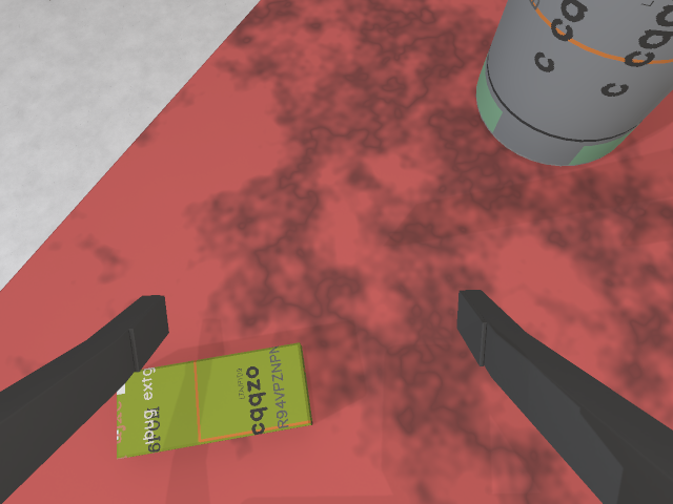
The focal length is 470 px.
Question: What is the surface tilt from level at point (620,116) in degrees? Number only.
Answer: 90

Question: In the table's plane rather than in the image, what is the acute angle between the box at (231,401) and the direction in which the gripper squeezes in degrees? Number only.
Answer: 8

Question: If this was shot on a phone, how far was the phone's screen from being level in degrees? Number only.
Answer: 20

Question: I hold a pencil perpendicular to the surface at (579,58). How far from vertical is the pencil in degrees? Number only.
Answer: 90

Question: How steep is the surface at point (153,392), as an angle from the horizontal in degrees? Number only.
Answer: 0

